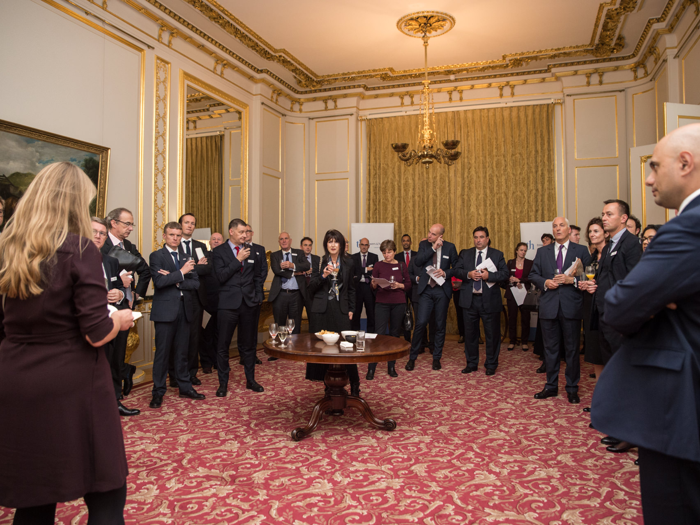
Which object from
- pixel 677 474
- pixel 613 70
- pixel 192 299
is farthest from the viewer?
pixel 613 70

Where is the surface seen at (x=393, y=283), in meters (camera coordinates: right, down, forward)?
(0.51, 0.25, 5.71)

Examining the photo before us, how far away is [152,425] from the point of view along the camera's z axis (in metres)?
3.87

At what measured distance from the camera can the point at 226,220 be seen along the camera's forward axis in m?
7.67

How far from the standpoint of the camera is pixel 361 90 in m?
8.88

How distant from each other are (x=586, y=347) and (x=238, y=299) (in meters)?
3.28

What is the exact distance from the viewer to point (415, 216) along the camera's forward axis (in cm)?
897

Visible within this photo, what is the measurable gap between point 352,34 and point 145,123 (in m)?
3.16

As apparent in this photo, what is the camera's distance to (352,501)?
2588mm

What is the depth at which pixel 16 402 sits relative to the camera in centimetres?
149

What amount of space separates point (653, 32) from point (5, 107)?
25.0 feet

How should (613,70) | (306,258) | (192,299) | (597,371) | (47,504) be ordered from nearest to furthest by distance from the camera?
1. (47,504)
2. (597,371)
3. (192,299)
4. (306,258)
5. (613,70)

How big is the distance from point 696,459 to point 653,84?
7.73m

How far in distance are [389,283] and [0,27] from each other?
4451mm

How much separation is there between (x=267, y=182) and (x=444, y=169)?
3.22 metres

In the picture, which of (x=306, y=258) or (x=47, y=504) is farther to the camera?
(x=306, y=258)

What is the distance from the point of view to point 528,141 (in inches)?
330

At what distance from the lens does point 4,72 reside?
4.35 metres

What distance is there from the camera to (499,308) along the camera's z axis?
5.73 m

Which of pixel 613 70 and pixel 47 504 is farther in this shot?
pixel 613 70

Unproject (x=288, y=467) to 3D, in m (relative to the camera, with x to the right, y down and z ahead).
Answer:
(-0.39, 1.29, 3.05)

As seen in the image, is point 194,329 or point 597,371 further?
point 194,329

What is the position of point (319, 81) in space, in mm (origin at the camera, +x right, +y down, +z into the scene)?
(-547, -3244, 8675)
